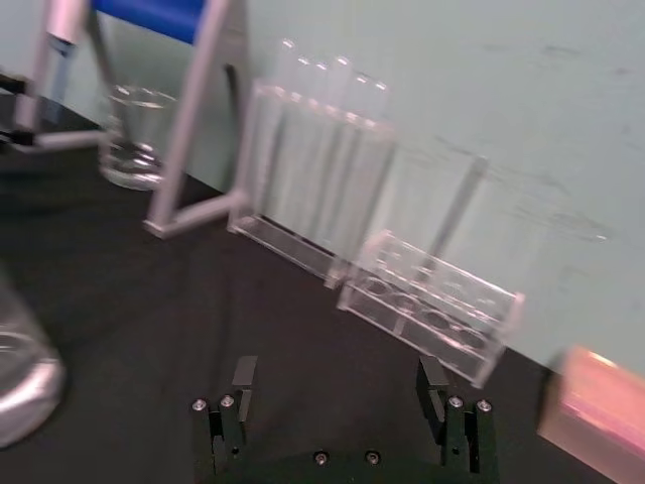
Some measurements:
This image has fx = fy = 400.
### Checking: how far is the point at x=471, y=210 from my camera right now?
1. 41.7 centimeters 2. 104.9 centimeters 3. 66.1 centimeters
1.

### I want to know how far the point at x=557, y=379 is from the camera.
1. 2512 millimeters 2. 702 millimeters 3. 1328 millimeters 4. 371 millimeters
4.

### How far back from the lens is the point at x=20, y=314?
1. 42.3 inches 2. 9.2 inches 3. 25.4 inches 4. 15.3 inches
2.

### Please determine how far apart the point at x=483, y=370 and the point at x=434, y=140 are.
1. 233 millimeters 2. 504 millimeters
1.

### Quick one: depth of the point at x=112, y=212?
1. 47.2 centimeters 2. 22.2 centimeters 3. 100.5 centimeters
1.

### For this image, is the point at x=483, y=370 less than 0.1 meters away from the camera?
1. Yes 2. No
2.

